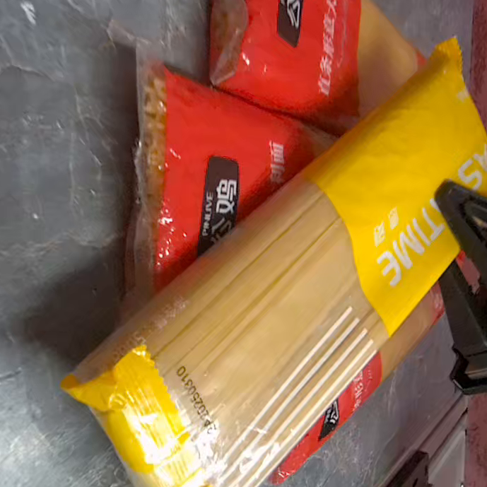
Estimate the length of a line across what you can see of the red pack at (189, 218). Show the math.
Physical span ≈ 7.9 cm
Edge pixels: (162, 286), (239, 99)
Span in pixels = √((239 − 162)² + (286 − 99)²) = 202 px
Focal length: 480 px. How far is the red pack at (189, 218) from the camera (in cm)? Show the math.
Distance = focal length × physical span ÷ span in pixels = 480 × 7.9 ÷ 202 = 18.8 cm
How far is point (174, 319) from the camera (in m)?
0.155
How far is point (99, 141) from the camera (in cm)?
17.3
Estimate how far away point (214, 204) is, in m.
0.181
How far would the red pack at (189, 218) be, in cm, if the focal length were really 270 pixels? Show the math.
Distance = focal length × physical span ÷ span in pixels = 270 × 7.9 ÷ 202 = 10.6 cm
